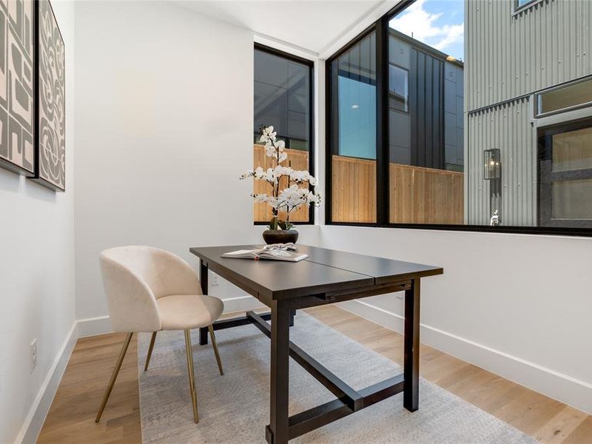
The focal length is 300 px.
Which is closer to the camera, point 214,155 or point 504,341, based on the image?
point 504,341

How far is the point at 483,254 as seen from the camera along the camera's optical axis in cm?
198

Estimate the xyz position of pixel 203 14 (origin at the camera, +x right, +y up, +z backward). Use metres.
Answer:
(-0.88, 1.99, -2.87)

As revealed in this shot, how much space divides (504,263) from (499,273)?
0.07 meters

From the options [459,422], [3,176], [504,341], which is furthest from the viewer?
[504,341]

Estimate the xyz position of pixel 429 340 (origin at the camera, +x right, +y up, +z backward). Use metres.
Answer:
(1.01, -0.90, -2.30)

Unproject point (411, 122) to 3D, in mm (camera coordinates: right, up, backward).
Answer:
(1028, 885, -2690)

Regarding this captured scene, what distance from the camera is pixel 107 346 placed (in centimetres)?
222

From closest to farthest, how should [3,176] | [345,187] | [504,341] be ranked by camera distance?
[3,176] < [504,341] < [345,187]

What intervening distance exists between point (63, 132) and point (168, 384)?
1.71m

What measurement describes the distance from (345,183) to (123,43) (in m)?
2.49

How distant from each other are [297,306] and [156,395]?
1080 mm

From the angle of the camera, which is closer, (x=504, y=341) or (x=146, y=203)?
(x=504, y=341)

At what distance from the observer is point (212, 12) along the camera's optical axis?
111 inches

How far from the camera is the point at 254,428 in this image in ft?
4.52

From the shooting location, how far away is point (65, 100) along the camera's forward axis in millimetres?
2025

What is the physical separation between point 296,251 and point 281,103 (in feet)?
7.01

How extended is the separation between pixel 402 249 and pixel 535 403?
1.24 metres

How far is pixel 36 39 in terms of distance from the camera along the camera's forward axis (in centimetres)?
132

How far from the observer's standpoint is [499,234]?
1.89m

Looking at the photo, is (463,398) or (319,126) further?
(319,126)

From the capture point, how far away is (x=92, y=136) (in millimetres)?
2411

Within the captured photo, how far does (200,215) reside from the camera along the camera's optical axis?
2855mm
